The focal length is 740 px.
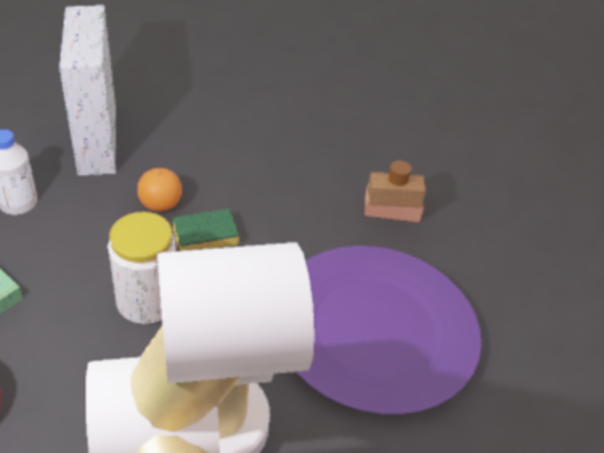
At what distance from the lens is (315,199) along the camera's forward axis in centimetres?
116.0

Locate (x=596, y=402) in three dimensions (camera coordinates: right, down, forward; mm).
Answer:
(358, 215, 950)

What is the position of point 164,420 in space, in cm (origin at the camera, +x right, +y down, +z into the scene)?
(-10.7, 15.0, 57.2)

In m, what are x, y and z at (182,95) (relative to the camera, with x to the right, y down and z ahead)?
(-0.217, -0.238, 1.324)

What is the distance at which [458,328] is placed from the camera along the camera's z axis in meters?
0.995

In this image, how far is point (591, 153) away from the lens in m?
1.297

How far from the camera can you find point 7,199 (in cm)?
106.1

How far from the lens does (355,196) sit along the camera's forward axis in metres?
1.173

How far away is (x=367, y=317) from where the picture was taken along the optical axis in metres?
1.004

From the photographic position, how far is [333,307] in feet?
3.312

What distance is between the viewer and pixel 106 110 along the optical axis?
107.4 cm

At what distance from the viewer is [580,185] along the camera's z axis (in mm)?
1236
